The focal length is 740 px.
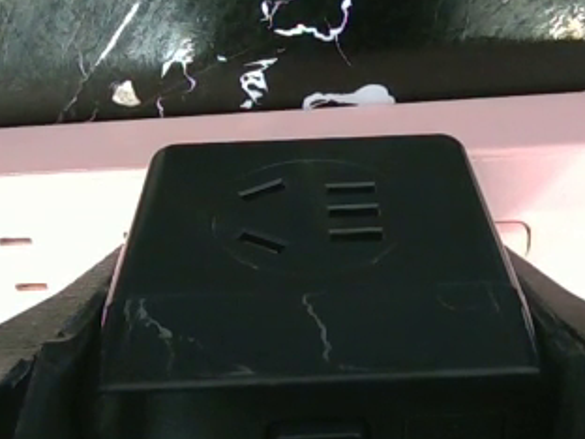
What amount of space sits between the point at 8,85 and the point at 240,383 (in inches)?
4.34

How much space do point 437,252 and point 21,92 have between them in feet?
0.362

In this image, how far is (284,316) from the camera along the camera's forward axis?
0.322 ft

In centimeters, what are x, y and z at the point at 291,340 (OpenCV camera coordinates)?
(0.0, 1.5, 9.5)

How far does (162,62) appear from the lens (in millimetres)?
163

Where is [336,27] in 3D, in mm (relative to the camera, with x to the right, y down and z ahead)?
(9, -41, 155)

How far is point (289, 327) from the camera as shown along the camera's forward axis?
0.317 ft

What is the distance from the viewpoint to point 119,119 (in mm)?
172

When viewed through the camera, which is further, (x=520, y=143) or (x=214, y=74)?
(x=214, y=74)

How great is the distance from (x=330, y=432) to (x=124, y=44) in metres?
0.103

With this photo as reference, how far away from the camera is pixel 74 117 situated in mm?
172

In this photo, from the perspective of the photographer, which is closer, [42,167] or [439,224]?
[439,224]

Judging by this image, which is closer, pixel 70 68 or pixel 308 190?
pixel 308 190

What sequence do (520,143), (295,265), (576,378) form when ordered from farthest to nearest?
(520,143) > (295,265) > (576,378)

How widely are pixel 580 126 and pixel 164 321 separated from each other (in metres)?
0.093

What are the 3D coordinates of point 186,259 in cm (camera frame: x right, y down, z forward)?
(-1.5, 0.6, 10.7)

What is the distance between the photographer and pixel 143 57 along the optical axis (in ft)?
0.532

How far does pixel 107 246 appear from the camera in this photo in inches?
6.25

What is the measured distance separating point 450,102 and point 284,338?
82mm

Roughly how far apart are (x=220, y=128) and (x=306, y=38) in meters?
0.027

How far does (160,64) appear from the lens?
0.535ft

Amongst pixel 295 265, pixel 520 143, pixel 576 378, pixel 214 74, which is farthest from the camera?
pixel 214 74

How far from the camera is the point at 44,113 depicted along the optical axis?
17.2 centimetres
